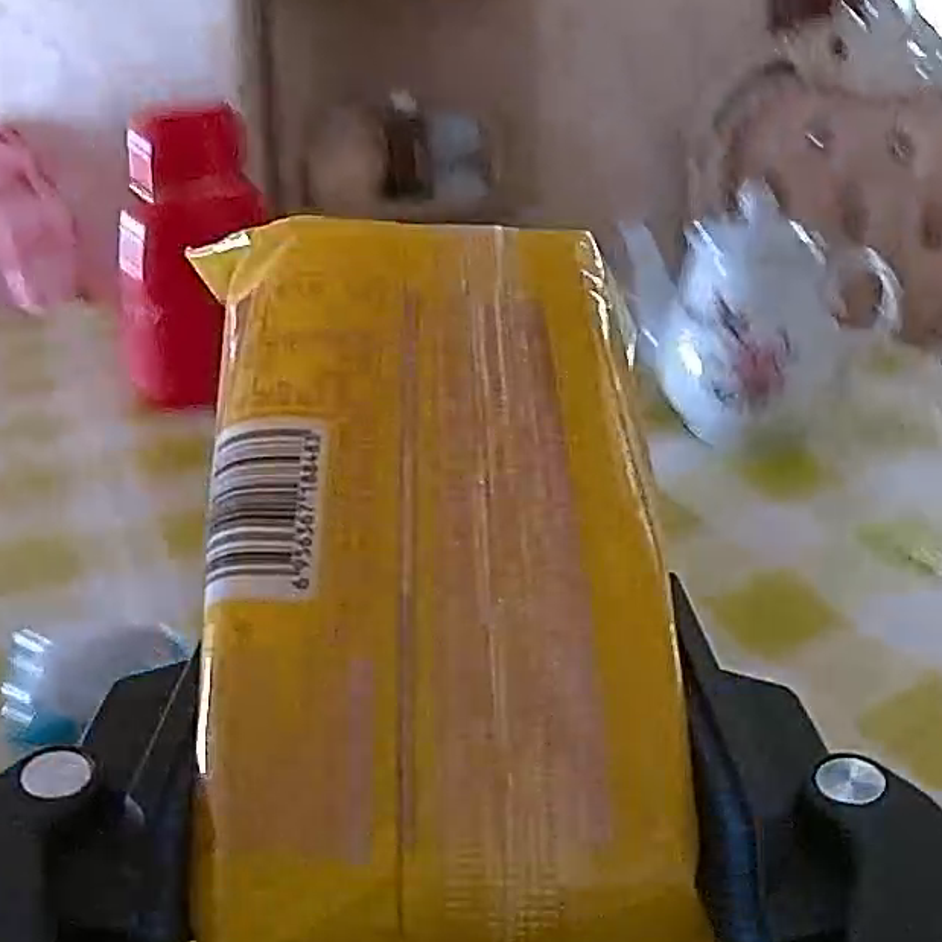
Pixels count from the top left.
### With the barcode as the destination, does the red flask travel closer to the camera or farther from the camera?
closer

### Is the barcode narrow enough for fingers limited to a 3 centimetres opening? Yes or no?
yes

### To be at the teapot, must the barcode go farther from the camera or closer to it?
farther

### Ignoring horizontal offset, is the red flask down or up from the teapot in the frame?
up

